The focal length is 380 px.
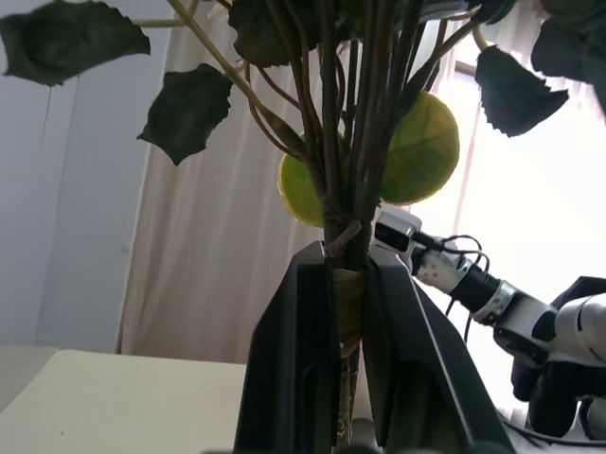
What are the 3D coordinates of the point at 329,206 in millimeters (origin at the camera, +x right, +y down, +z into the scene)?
(6, -5, 88)

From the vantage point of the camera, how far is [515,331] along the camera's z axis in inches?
17.17

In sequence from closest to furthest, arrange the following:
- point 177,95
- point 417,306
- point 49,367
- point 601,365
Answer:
point 417,306
point 177,95
point 601,365
point 49,367

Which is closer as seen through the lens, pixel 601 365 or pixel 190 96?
pixel 190 96

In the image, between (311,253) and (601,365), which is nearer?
(311,253)

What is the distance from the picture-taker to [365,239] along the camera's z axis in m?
0.09

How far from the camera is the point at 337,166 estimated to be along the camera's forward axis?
0.09m

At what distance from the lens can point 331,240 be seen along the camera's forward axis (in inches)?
3.51

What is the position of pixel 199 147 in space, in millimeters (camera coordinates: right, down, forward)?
(-35, -28, 127)

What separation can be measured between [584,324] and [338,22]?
436 mm

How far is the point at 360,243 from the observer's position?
86 millimetres

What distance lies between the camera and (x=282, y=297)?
0.237ft

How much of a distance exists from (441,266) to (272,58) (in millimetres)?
423

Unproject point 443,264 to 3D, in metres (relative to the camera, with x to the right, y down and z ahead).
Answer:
(0.175, 0.045, 0.464)

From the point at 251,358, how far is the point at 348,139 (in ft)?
0.18

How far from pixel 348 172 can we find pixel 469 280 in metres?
0.43

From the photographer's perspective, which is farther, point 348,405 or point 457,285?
point 457,285

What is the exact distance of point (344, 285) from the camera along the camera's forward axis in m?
0.08

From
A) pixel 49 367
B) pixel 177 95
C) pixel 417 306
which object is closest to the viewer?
pixel 417 306

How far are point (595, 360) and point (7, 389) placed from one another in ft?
2.34

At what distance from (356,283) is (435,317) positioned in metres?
0.02

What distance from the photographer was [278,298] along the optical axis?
0.07m

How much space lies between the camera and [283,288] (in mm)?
75
